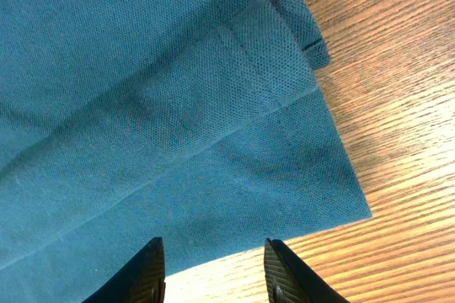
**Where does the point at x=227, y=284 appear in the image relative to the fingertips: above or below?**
The point at x=227, y=284 appears below the fingertips in the image.

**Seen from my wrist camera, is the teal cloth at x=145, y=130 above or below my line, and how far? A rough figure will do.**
I'd say 2 cm up.

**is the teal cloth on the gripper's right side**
nope

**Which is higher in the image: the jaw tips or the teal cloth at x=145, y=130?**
The teal cloth at x=145, y=130 is higher in the image.

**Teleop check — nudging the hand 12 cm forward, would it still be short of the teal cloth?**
nope

